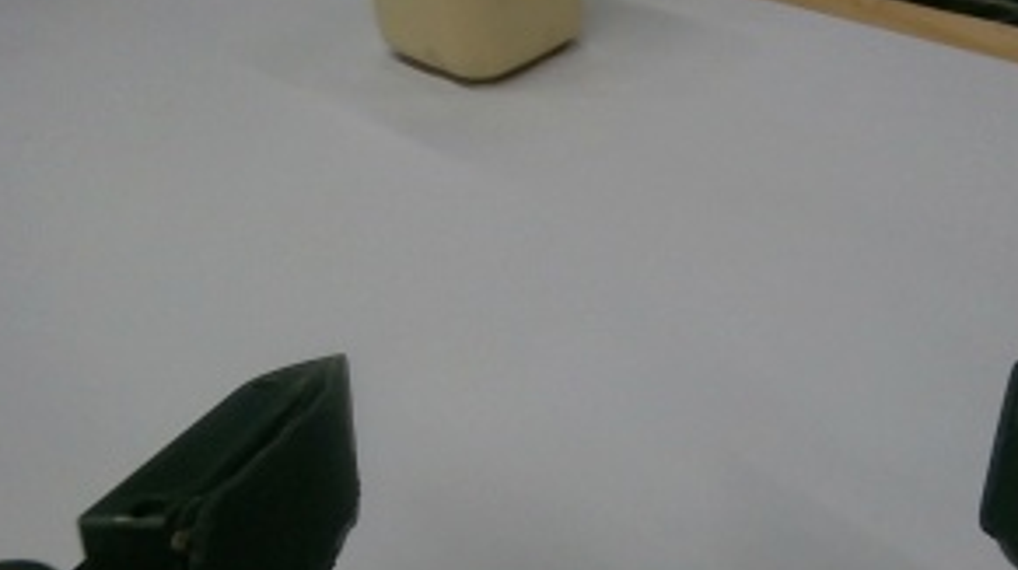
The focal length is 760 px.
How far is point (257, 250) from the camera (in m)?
0.273
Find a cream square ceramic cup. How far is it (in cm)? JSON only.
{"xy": [474, 1], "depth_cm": 32.6}
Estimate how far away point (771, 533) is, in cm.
18.6
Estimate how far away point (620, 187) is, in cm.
29.4
